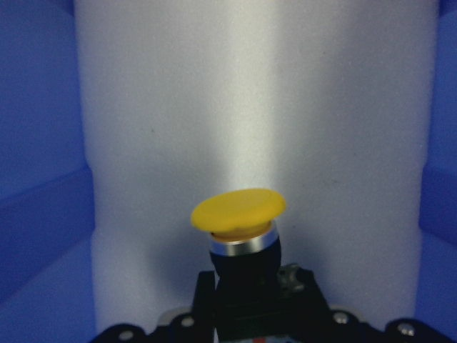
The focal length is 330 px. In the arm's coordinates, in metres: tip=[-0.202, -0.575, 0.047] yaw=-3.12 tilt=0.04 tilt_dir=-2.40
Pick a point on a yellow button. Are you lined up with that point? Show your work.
Yellow button: at (237, 214)
Spot straight below the gripper: (254, 291)
Gap right in the picture ≈ -0.008 m
Gap up in the picture ≈ 0.041 m
Picture right, in the arm's axes = (cos(yaw), sin(yaw)) = (cos(-3.12), sin(-3.12)) = (-1.000, -0.022)
Picture up, in the arm's axes = (-sin(yaw), cos(yaw)) = (0.022, -1.000)
Move = gap right * picture right + gap up * picture up = -0.008 * (-1.000, -0.022) + 0.041 * (0.022, -1.000) = (0.009, -0.041) m
Goal = tip + move = (-0.202, -0.575) + (0.009, -0.041) = (-0.193, -0.616) m
Length of the move = sqrt(0.009^2 + (-0.041)^2) = 0.042 m
Lined up (within 0.02 m)? 0.042 >= 0.02, so no
